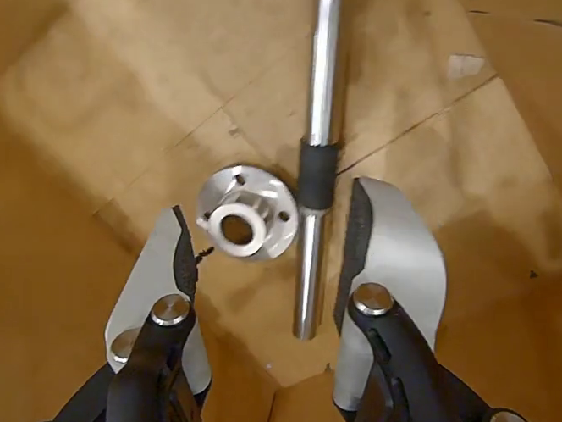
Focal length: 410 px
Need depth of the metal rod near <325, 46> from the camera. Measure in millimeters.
163mm
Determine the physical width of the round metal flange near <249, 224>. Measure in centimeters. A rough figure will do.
6cm
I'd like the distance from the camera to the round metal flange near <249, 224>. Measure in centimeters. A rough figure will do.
21cm
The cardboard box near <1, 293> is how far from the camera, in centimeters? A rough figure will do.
18cm
